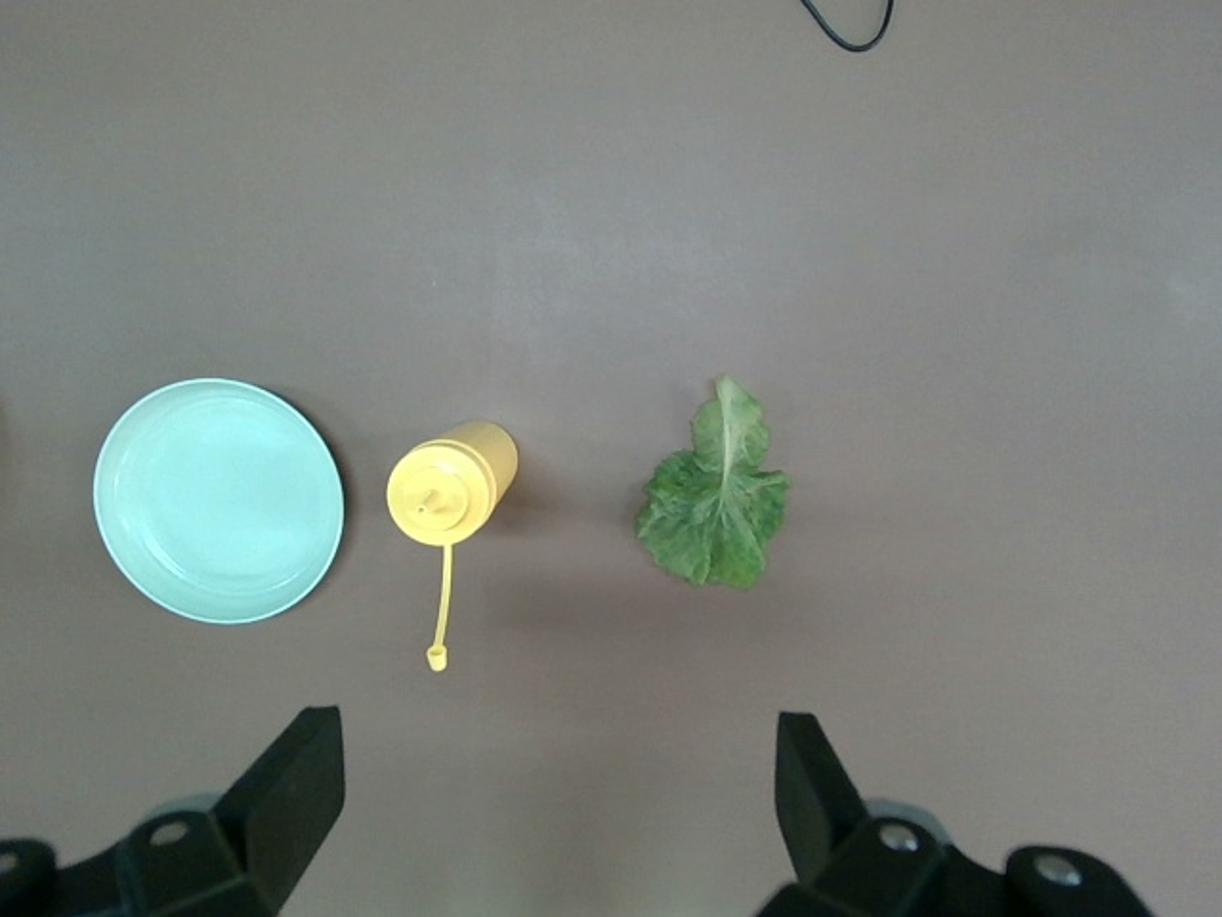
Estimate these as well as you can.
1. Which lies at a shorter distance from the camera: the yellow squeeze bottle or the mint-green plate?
The yellow squeeze bottle sits closer.
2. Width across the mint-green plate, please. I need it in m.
I'd say 0.199 meters.
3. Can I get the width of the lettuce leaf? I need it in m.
My estimate is 0.106 meters.
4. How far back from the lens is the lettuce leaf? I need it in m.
The lettuce leaf sits about 0.592 meters away.
